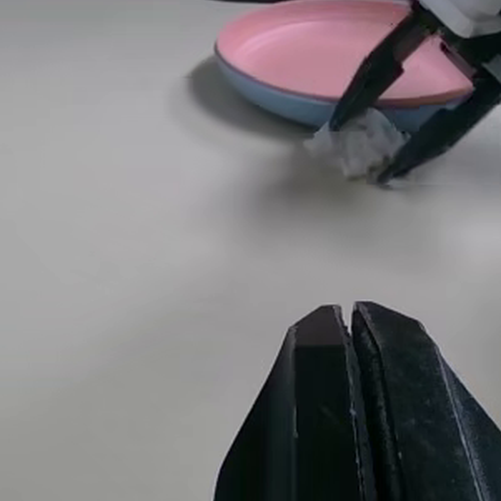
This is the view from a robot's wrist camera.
If someone blew on the white tissue from the side facing away from the middle of the photo, which way would it drift in the image, left or right? left
Which half, top or bottom, does the white tissue occupy after the frame is given a three-quarter turn clockwise? top
